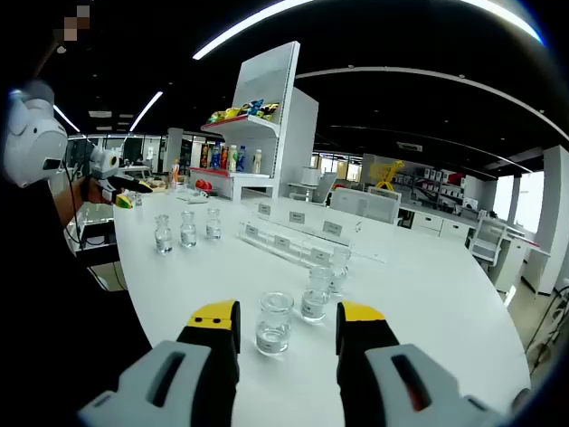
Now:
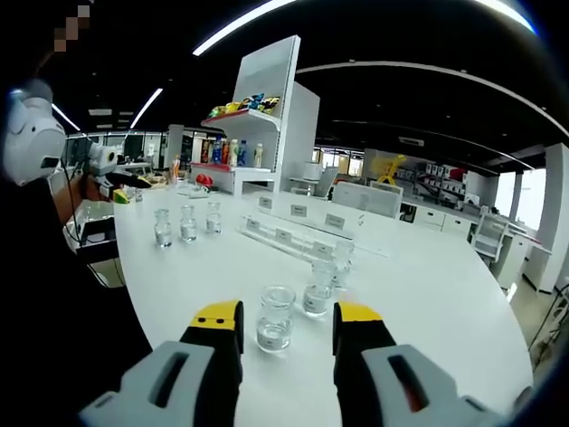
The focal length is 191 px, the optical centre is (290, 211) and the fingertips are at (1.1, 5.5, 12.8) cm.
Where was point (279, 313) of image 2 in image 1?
[277, 318]
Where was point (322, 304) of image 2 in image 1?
[319, 309]
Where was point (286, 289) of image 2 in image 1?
[284, 295]
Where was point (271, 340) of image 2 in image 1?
[270, 344]
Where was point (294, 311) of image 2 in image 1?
[292, 316]
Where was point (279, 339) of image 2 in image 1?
[278, 343]
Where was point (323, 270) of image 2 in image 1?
[320, 277]
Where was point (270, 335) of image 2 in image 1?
[269, 338]
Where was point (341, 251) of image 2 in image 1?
[338, 257]
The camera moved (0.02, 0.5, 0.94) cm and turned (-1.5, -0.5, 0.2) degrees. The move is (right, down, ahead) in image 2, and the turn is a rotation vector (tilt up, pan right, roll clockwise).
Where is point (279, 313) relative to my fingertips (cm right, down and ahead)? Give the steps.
Match in image 1: (277, 318)
Lens distortion: too large to triangulate
Estimated depth ≈ 18.0 cm
Right of the camera ≈ -1.2 cm
Down from the camera ≈ 10.8 cm
Offset = (right, down, depth) - fingertips = (-1.2, 10.8, 18.0) - (1.1, 5.5, 12.8) = (-2.3, 5.3, 5.2) cm
Would the fingertips close on that exact spot? no
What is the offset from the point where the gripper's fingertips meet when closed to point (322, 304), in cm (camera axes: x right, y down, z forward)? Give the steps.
Match in image 1: (319, 309)
Lens distortion: small
Without the rotation = (319, 309) rotated by (1.5, 0.5, -0.2) degrees = (321, 303)
Shift in x = 321 - 322 = -1 px, too small to triangulate
Estimated depth ≈ 25.8 cm
Right of the camera ≈ 4.7 cm
Down from the camera ≈ 14.0 cm
Offset = (right, down, depth) - fingertips = (4.7, 14.0, 25.8) - (1.1, 5.5, 12.8) = (3.6, 8.5, 13.0) cm
Would the fingertips close on that exact spot? no
